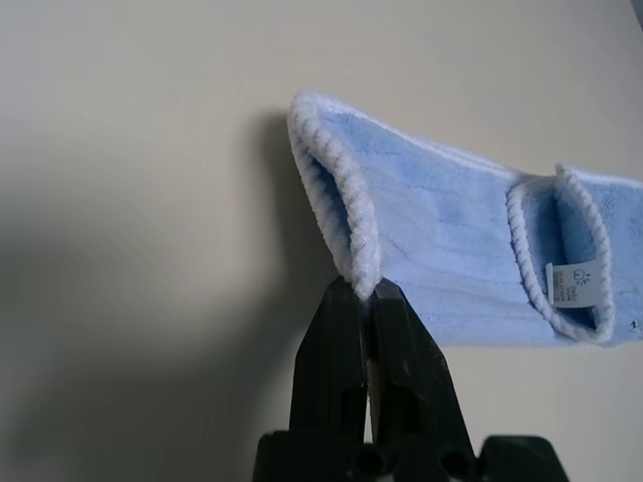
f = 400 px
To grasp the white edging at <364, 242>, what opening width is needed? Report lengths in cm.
1.8 centimetres
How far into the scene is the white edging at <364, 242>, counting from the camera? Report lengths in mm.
111 millimetres
